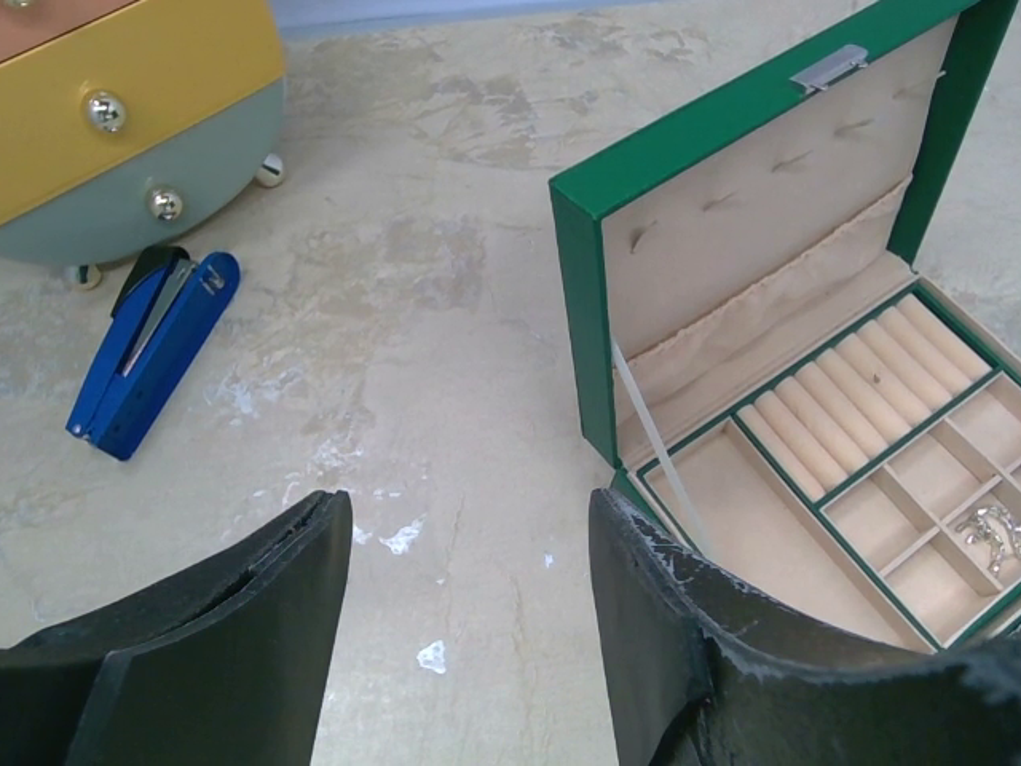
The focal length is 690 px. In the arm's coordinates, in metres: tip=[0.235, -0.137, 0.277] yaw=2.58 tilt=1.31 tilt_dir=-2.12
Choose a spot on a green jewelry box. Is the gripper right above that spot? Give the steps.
Green jewelry box: pixel (828, 430)
Going straight down, the gripper lands at: (501, 651)
Offset right in the picture ≈ 0.181 m
Offset up in the picture ≈ 0.107 m
Picture right, in the arm's axes = (cos(yaw), sin(yaw)) = (cos(2.58), sin(2.58)) = (-0.846, 0.533)
Picture up, in the arm's axes = (-sin(yaw), cos(yaw)) = (-0.533, -0.846)
Move = offset right × picture right + offset up × picture up = 0.181 × (-0.846, 0.533) + 0.107 × (-0.533, -0.846) = (-0.210, 0.006) m
New position = tip + move = (0.235, -0.137) + (-0.210, 0.006) = (0.025, -0.131) m
Length of the move = √((-0.210)² + 0.006²) = 0.210 m
Lined up (within 0.02 m)? 0.210 ≥ 0.02, so no
